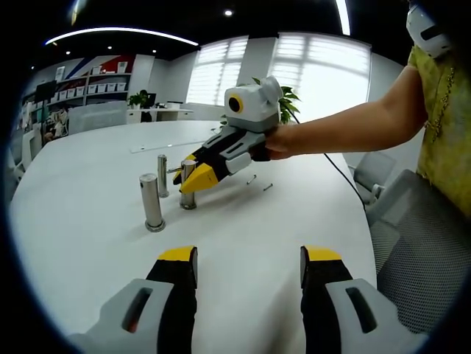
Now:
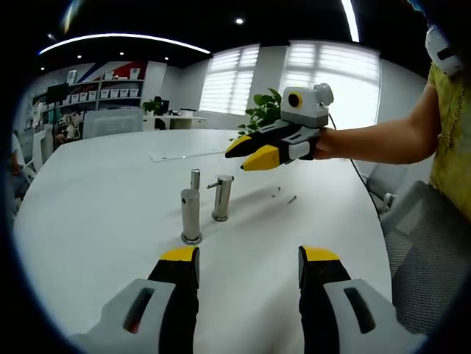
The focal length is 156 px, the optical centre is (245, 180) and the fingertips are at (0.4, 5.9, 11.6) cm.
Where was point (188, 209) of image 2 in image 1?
[148, 194]
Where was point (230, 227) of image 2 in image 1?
[200, 215]
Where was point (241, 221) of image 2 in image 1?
[212, 209]
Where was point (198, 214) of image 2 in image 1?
[157, 199]
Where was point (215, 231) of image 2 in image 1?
[183, 219]
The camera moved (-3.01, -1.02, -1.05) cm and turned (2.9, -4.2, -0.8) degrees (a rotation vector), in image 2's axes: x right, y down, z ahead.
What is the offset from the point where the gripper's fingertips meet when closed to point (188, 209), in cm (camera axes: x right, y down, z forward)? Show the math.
Same point in image 1: (148, 194)
Lens distortion: too large to triangulate
Depth ≈ 15.0 cm
Right of the camera ≈ -5.8 cm
Down from the camera ≈ 3.0 cm
Offset = (right, down, depth) − fingertips = (-5.8, 3.0, 15.0) − (0.4, 5.9, 11.6) = (-6.2, -2.9, 3.4) cm
Between the fingers? no
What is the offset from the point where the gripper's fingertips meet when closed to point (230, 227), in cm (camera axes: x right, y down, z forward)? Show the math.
Same point in image 1: (200, 215)
Lens distortion: too large to triangulate
Depth ≈ 21.2 cm
Right of the camera ≈ -2.1 cm
Down from the camera ≈ 6.7 cm
Offset = (right, down, depth) − fingertips = (-2.1, 6.7, 21.2) − (0.4, 5.9, 11.6) = (-2.5, 0.8, 9.6) cm
Between the fingers? no
